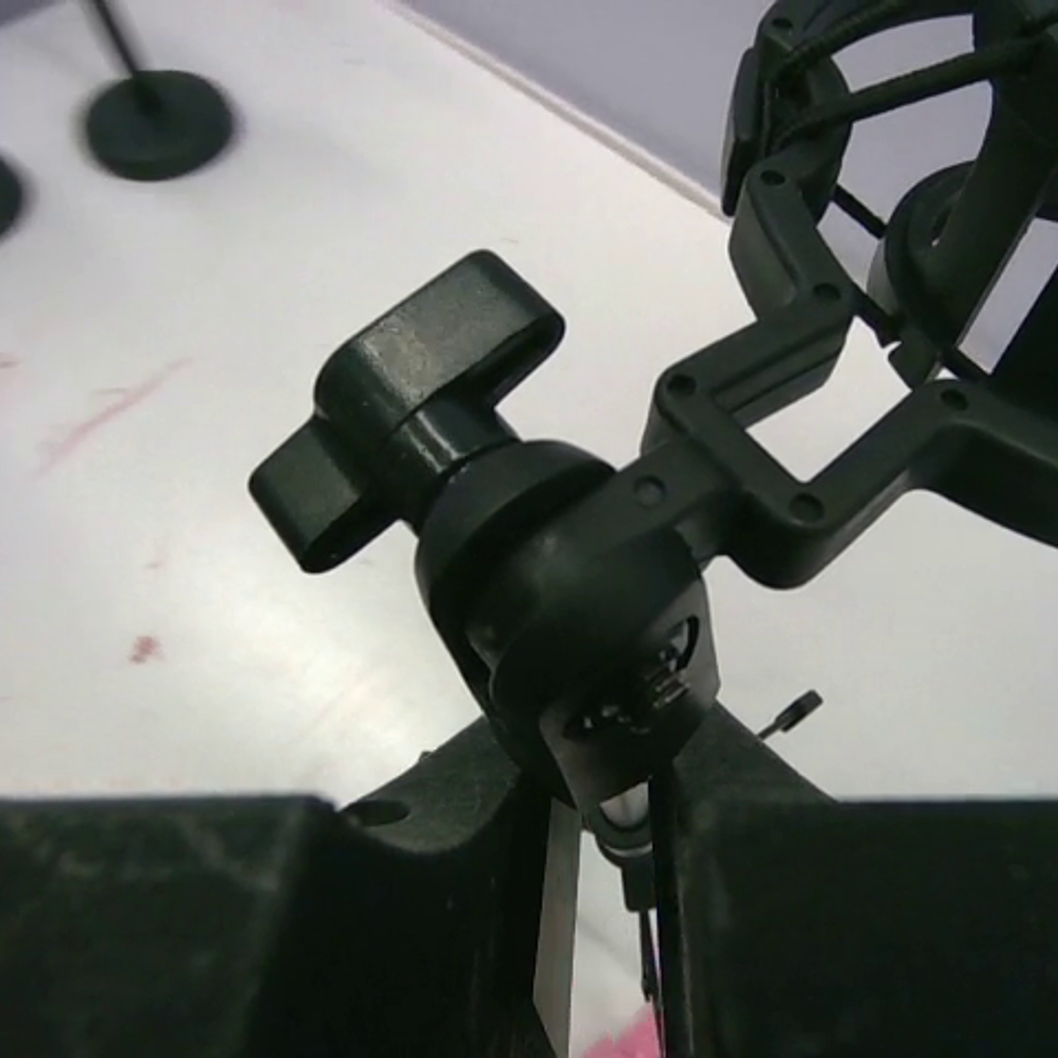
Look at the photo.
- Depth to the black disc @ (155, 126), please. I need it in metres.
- 0.622 m
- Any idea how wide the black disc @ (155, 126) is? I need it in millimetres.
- 100 mm
